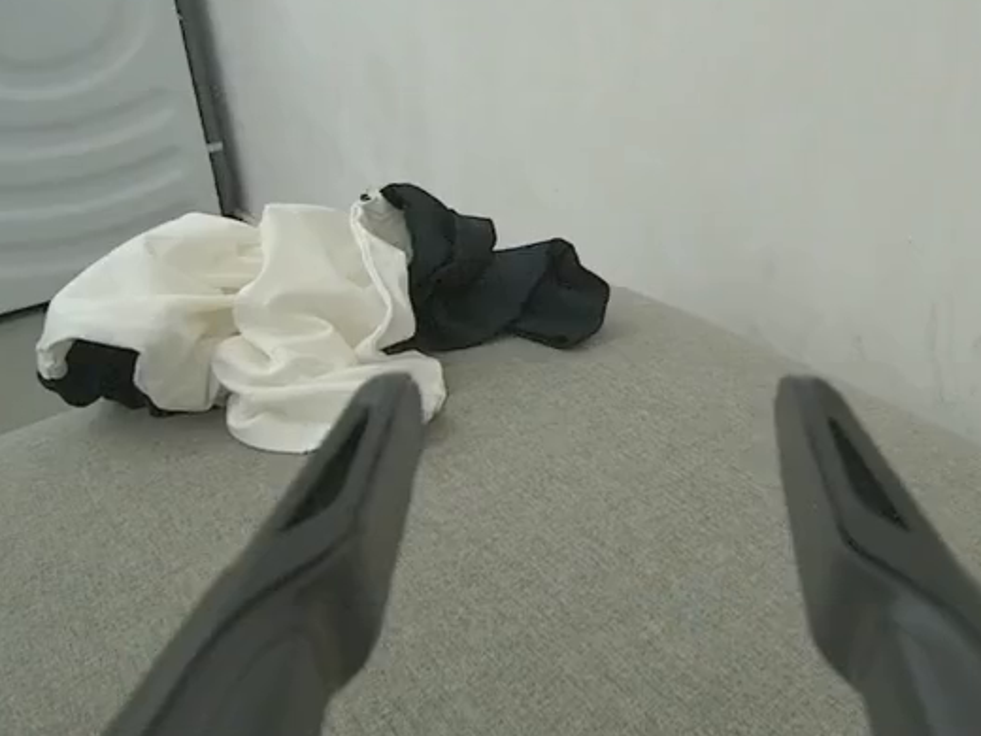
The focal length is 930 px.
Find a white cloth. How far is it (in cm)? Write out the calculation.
Location: (261, 314)
Opposite edges: (38, 355), (412, 315)
Size in pixels = √((412 − 38)² + (355 − 315)²) = 376 px
Physical size ≈ 19.1 cm
Distance from the camera = focal length × physical size ÷ size in pixels = 930 × 19.1 ÷ 376 = 47.2 cm
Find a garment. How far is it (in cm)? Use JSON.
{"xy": [521, 291], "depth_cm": 55.4}
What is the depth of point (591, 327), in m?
0.541
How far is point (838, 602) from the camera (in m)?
0.087
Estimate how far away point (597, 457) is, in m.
0.419
